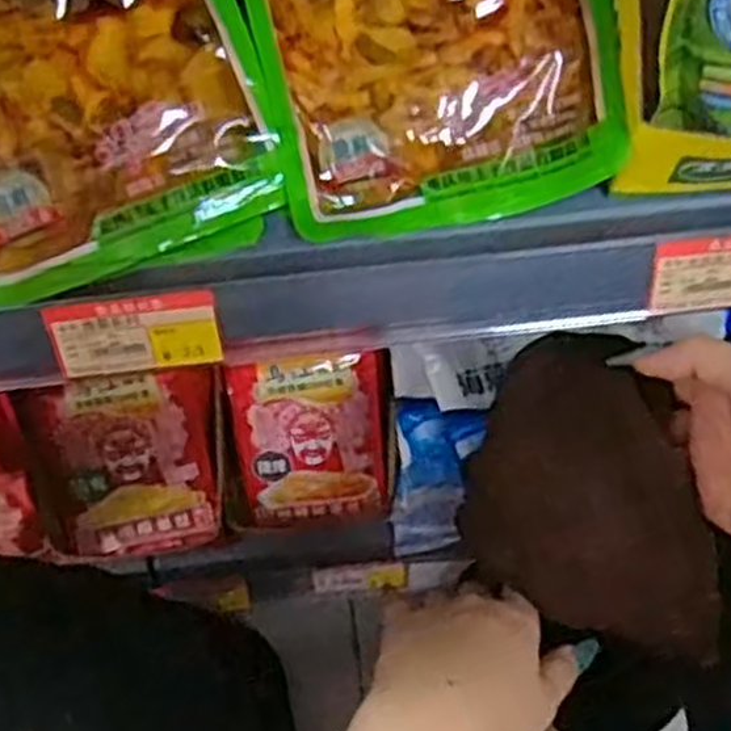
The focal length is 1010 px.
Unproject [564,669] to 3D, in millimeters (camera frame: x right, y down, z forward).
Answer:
(85, 130, 433)

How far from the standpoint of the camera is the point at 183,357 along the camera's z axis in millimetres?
428

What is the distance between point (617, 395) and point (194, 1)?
23.7 centimetres

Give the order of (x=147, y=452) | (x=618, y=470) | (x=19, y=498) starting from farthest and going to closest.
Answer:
(x=147, y=452) > (x=19, y=498) > (x=618, y=470)

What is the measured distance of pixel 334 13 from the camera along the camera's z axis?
1.312ft

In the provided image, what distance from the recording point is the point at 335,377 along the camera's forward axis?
0.691 m

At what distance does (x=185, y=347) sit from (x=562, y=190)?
166 mm

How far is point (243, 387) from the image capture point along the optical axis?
0.686 meters

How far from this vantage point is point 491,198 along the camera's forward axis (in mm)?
409

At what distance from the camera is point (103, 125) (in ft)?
1.281

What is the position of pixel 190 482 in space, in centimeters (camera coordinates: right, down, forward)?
(-12.5, 8.3, 71.6)

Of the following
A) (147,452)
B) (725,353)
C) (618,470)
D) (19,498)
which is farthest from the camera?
(147,452)

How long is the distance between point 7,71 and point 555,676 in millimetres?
328

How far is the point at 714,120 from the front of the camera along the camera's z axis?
0.393 m

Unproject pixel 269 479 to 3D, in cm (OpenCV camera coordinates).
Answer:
(-6.7, 8.0, 70.5)

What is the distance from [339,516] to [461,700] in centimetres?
37.1

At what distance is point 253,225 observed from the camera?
1.345 ft

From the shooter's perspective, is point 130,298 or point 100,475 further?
point 100,475

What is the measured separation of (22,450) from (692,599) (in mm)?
445

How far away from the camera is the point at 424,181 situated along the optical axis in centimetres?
41.0

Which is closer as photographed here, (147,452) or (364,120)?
(364,120)

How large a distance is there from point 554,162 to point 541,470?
0.455 ft
